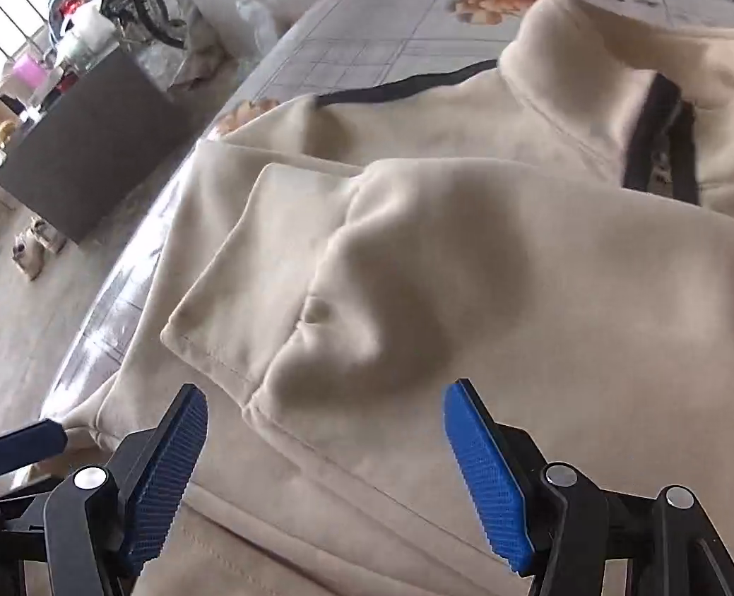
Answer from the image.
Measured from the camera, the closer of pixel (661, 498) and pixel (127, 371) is pixel (661, 498).
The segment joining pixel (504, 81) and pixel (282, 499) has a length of 9.2 inches.
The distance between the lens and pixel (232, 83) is 52.5 inches.
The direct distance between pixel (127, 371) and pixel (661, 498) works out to 8.8 inches.
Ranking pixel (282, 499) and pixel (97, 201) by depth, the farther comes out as pixel (97, 201).
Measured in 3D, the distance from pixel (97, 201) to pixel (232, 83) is 24.3 inches.
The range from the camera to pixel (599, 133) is 7.1 inches.
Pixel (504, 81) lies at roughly 8.2 inches from the camera.
